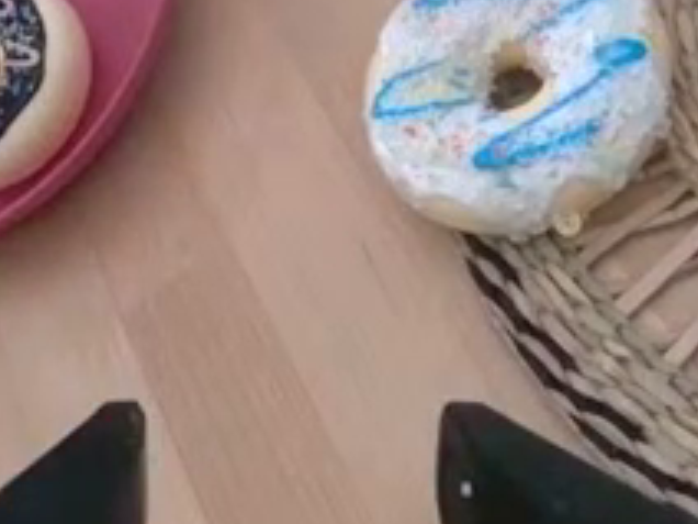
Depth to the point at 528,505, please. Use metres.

0.084

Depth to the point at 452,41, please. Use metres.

0.302

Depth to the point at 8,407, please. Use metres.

0.364

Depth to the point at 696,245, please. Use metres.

0.290

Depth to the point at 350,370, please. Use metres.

0.319

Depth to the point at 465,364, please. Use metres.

0.306

